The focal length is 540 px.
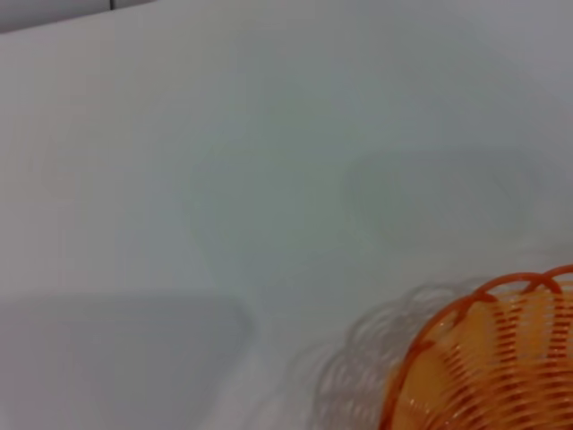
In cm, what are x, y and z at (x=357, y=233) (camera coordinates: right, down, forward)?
(3.6, 0.7, 25.2)

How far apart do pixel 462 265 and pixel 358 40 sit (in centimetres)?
13.9

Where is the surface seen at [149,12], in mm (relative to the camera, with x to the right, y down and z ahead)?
(-68, -107, 288)

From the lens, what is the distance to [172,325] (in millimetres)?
216

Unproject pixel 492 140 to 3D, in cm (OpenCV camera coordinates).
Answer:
(11.5, -4.2, 29.7)

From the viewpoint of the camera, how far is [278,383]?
215mm

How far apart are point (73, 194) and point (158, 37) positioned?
0.100 m

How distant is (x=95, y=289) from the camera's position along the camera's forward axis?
0.712 feet

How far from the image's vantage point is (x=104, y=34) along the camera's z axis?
0.276 meters

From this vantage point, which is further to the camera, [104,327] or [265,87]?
[265,87]

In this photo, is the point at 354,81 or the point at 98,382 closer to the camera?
the point at 98,382

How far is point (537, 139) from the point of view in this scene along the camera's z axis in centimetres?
30.5

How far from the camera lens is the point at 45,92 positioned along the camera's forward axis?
10.00 inches

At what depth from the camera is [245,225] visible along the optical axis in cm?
24.2

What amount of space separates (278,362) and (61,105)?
5.99 inches

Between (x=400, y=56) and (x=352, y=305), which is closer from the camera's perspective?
(x=352, y=305)

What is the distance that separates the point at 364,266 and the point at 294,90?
10.0 cm

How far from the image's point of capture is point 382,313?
238 mm

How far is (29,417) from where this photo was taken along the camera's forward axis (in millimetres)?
193

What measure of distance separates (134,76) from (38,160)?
6.3 centimetres

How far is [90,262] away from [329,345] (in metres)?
0.103
